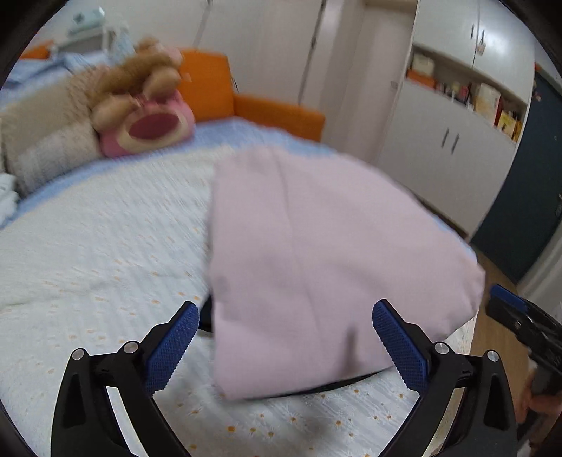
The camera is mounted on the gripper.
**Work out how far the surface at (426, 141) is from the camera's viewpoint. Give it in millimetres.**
1206 millimetres

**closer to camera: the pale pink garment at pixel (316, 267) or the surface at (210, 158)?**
the pale pink garment at pixel (316, 267)

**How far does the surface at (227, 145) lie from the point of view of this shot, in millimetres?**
649 millimetres

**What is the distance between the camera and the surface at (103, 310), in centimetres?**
18.1 centimetres

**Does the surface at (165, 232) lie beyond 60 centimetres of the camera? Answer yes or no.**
no

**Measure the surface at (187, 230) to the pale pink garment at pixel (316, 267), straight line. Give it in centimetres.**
22.7 centimetres

